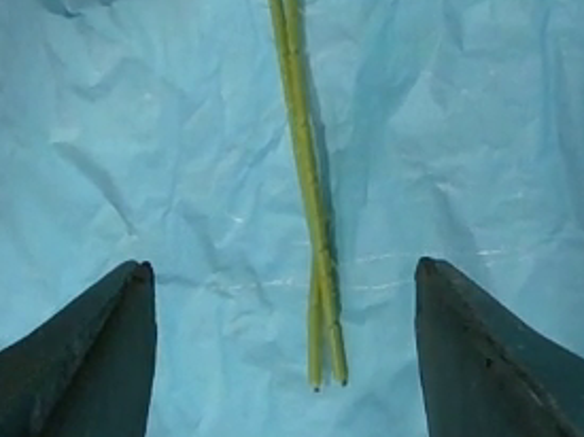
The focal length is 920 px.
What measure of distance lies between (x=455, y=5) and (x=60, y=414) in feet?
0.803

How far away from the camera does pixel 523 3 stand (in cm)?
28.9

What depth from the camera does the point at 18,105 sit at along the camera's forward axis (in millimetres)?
447

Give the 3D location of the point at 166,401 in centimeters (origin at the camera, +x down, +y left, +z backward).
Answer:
(7.7, 5.3, -39.4)

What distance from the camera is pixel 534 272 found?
0.953 feet

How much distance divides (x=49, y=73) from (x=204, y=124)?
0.098 m

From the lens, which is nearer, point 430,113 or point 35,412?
point 35,412

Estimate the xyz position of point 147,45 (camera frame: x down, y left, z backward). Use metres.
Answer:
(-0.076, 0.063, -0.397)

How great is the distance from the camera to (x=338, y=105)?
13.23 inches

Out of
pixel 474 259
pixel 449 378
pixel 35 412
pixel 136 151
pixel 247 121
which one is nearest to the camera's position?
pixel 35 412

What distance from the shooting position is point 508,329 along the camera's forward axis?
0.111 m

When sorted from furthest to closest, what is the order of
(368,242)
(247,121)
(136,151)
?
(136,151), (247,121), (368,242)

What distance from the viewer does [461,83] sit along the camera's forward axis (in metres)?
0.304

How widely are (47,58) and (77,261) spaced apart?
97mm

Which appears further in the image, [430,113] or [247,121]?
[247,121]

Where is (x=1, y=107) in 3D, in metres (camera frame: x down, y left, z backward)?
(-0.056, 0.145, -0.454)

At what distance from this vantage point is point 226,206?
1.232 feet

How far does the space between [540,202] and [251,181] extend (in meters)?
0.123

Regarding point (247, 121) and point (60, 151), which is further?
point (60, 151)

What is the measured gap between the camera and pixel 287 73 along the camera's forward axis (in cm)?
34.6

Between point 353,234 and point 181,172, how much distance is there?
0.302ft

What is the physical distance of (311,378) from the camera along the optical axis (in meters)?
0.343

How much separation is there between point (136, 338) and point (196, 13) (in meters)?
0.272
